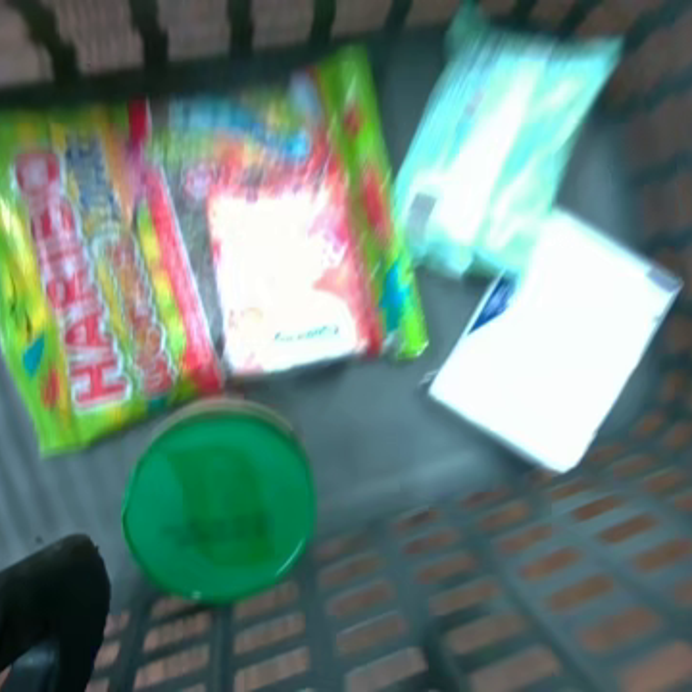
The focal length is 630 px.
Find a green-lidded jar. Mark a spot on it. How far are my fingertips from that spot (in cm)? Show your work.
Where the fingertips would meet: pixel (423, 568), depth ~ 9.5 cm
Green-lidded jar: pixel (218, 516), depth ~ 21.6 cm
Forward = object depth - fingertip depth = 21.6 - 9.5 = 12.1 cm
Right of the fingertips ~ -7.3 cm
Down from the fingertips ~ 2.5 cm
Distance = sqrt(forward**2 + right**2 + down**2) = sqrt(12.1**2 + (-7.3)**2 + 2.5**2) = 14.4 cm
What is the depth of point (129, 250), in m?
0.257
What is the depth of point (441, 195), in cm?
28.9
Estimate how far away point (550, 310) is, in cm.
30.5
